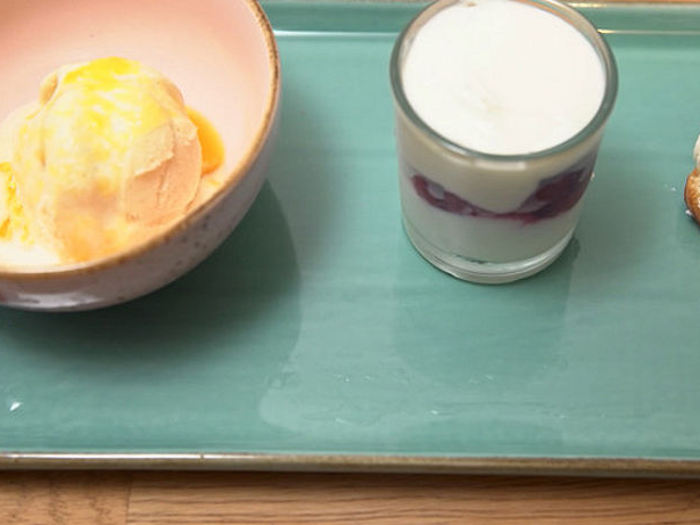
quick q: the layered dessert glass seen at x=497, y=129 under 90 cm from the cam? Yes or no?
Answer: Yes.
Let me know whether the glass rim seen at x=536, y=2 is farther from the camera than 80 cm. Yes or no?
Answer: No.
Camera distance of pixel x=551, y=163 (centimeters)?
Answer: Around 34.3 cm.
How far is the scoop of ice cream seen at x=106, y=157 from where the picture was taken (centimeters)?
Answer: Around 36.8 cm.
The whipped cream layer seen at x=503, y=76 to the layered dessert glass seen at x=497, y=129, how far (centimeters)?
Answer: Around 1.6 cm.
If I'm looking through this camera, how far away is the whipped cream layer seen at x=503, y=76 (centimeters)?
Answer: Around 35.4 cm.
